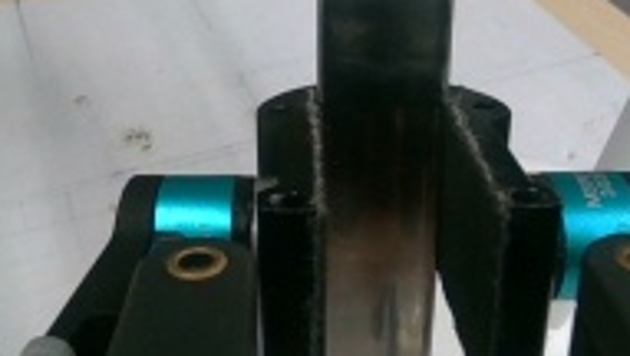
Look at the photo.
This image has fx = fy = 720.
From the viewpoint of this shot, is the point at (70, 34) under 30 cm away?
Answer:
No.
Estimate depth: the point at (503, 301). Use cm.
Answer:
About 7.5 cm.
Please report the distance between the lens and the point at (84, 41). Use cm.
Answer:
About 49.0 cm.
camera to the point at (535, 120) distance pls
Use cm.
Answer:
About 46.7 cm.
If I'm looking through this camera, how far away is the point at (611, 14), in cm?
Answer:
About 59.2 cm.
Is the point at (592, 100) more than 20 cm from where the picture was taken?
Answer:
Yes.
